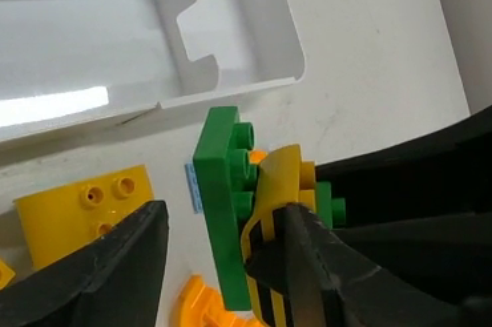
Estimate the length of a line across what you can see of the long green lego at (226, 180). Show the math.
True size ≈ 6.9 cm
Edge pixels: (218, 108), (241, 309)
Size in pixels = √((241 - 218)² + (309 - 108)²) = 202 px
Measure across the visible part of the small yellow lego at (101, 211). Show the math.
True size ≈ 5.7 cm
Edge pixels: (24, 235), (152, 197)
Size in pixels = √((152 - 24)² + (235 - 197)²) = 134 px
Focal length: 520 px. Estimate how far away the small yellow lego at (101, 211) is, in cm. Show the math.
Depth = focal length · true size / size in pixels = 520 · 5.7 / 134 = 22.1 cm
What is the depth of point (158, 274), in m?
0.133
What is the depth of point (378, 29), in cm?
53.6
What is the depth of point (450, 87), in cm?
63.9
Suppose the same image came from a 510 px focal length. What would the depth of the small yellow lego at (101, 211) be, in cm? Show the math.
Depth = focal length · true size / size in pixels = 510 · 5.7 / 134 = 21.7 cm
